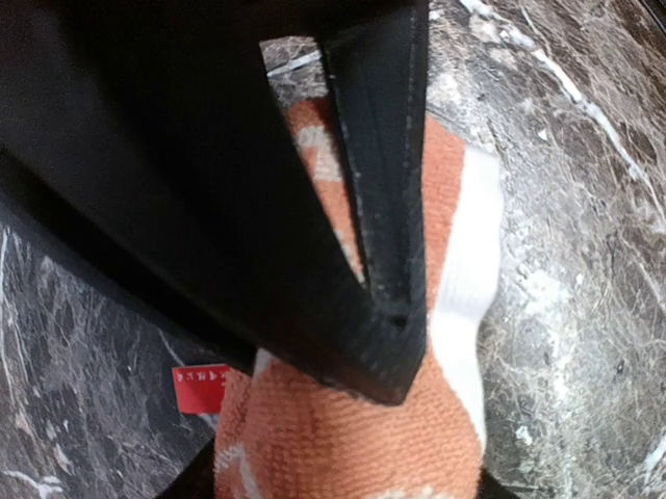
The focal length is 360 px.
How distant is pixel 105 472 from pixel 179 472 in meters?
0.087

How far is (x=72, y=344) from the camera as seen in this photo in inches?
4.77

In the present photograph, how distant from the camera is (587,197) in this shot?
0.092 meters

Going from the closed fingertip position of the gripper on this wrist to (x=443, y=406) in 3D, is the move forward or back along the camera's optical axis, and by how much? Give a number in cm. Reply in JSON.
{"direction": "back", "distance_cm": 3.6}

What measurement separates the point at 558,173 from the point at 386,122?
0.078 m

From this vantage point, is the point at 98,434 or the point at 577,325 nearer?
the point at 577,325

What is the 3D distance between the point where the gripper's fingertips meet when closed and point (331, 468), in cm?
5.6

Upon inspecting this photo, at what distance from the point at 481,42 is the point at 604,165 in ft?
0.198

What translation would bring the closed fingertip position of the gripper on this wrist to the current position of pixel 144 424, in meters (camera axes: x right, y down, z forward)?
(-0.070, 0.011, 0.019)

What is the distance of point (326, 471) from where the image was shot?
42 mm

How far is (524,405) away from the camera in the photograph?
0.090 m

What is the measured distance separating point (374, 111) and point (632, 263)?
103mm

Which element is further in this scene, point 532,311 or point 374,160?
point 532,311

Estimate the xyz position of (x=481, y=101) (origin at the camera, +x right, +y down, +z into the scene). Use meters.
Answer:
(0.051, -0.049, 0.101)

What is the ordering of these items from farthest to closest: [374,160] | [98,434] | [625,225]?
[98,434], [625,225], [374,160]

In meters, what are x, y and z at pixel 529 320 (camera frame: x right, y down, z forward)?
(0.061, 0.021, 0.093)

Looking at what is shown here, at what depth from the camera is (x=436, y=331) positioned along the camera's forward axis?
65 millimetres

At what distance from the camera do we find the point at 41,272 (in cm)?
12.9

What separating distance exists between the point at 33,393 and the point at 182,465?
0.404 feet

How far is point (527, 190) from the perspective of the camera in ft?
0.316

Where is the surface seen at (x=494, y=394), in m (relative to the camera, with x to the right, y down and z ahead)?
(0.051, 0.043, 0.092)

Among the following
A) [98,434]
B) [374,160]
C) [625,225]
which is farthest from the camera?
[98,434]

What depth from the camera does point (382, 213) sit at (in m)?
0.055

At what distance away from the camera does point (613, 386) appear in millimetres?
84

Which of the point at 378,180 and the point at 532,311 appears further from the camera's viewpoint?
the point at 532,311

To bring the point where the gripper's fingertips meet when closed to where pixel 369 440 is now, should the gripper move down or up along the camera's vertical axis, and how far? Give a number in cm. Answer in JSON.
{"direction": "up", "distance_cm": 2.7}

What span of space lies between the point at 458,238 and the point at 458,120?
54 millimetres
